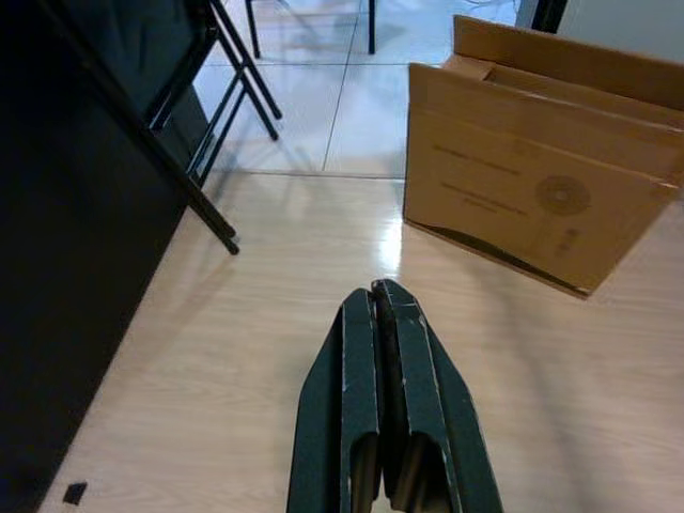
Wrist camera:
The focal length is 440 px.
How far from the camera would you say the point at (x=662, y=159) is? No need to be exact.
It's 587mm away.
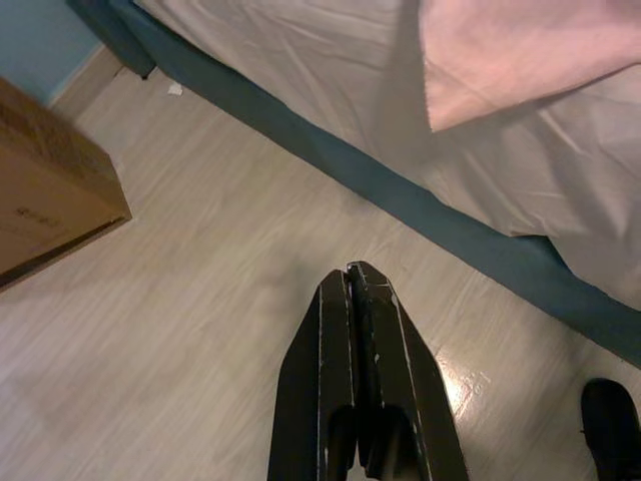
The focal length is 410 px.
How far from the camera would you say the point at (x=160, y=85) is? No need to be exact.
It's 934mm away.
